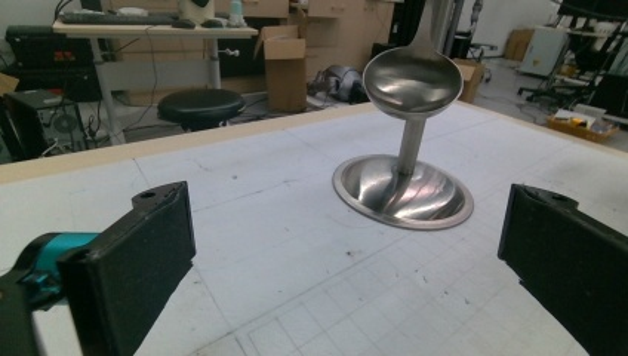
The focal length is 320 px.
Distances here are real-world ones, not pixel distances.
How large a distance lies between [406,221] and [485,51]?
502.5 cm

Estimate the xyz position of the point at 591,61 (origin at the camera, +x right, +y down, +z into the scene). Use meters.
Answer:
(2.921, -1.226, 3.361)

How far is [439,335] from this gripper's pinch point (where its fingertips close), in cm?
14.0

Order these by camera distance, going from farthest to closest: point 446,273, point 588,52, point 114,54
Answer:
point 588,52 → point 114,54 → point 446,273

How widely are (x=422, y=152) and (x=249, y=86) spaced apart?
2.581 meters

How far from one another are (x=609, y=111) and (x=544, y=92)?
0.549m

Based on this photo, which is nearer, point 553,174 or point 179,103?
point 553,174

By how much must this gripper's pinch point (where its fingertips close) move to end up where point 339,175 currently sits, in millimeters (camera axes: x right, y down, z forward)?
(19, -10, 241)

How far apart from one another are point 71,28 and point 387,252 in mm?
1514

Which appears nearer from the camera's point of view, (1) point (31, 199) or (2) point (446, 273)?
(2) point (446, 273)

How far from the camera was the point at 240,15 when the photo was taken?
5.292 feet

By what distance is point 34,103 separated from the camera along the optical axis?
1.345 meters

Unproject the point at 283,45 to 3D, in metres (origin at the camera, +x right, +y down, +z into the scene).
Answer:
(-0.202, -0.877, 2.120)

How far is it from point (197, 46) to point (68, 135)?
3.195 ft

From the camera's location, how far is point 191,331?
18.7 cm

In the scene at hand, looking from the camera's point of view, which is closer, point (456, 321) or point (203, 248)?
point (456, 321)

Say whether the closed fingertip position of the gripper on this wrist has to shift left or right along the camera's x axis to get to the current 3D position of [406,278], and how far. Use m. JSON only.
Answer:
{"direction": "right", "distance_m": 0.059}

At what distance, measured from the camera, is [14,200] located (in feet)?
0.910

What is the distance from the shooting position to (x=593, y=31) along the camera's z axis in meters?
3.210

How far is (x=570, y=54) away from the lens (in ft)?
12.208

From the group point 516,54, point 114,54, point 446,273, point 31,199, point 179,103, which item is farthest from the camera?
point 516,54

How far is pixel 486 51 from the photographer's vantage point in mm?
4418

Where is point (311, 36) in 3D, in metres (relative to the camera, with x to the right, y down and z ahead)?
(-0.022, -1.270, 2.877)

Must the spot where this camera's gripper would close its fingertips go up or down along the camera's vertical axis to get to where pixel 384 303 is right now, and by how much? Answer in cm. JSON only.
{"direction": "down", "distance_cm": 7.7}

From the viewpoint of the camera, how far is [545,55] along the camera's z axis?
12.959 feet

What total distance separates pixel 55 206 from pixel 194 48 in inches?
80.54

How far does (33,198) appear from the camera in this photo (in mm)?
284
